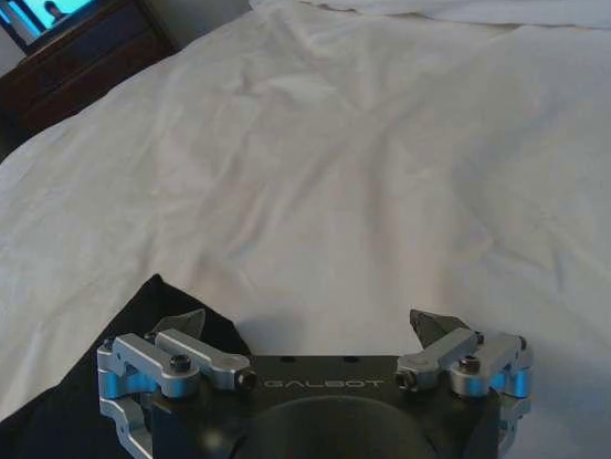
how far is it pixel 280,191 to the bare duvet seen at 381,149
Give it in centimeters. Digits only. 9.3
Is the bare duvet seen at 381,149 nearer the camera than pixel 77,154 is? yes
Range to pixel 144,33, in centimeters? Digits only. 264.1
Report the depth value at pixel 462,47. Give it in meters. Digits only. 0.421
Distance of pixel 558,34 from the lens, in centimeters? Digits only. 33.8
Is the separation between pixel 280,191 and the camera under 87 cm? yes
